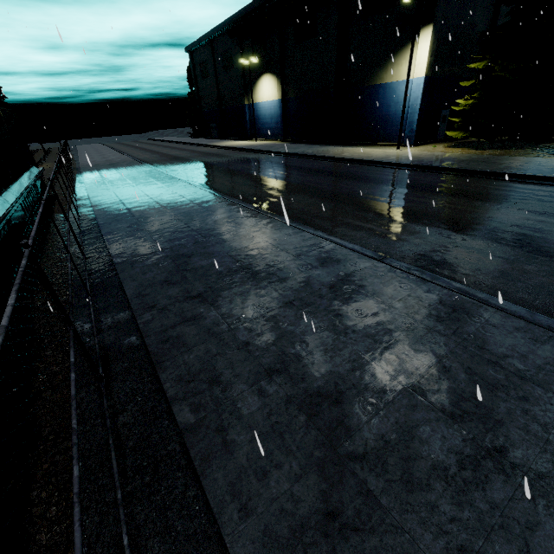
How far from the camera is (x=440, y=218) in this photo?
30.3 ft

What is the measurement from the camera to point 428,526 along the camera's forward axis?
230 cm

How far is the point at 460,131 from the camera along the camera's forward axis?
890 inches

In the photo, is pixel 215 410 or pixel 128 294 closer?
pixel 215 410

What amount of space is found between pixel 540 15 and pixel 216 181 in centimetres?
2335

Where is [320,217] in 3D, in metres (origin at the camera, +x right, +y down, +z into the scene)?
(1.59, -2.16, 10.10)

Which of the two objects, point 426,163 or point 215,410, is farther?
point 426,163

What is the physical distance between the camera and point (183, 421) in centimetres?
326

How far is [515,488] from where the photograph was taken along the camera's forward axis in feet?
8.16

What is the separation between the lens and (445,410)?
3160 mm

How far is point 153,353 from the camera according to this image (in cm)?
426

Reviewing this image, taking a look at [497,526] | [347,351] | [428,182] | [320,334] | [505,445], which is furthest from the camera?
[428,182]

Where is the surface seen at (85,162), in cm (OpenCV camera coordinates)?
(-2107, -1260, 3044)

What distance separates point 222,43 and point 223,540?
59.4 m

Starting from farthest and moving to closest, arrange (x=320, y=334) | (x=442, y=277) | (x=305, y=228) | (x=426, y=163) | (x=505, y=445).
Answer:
(x=426, y=163) → (x=305, y=228) → (x=442, y=277) → (x=320, y=334) → (x=505, y=445)

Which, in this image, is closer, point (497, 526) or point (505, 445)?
point (497, 526)

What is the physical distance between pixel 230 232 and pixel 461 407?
7.12 m

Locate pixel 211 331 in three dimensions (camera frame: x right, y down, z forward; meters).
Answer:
(-1.09, 0.91, 4.61)

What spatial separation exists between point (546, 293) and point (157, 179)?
752 inches

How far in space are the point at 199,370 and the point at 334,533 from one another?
94.4 inches

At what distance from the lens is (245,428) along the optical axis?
3129 mm

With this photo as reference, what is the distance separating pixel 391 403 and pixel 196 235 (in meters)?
7.16

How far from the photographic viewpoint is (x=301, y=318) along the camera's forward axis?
15.6 ft
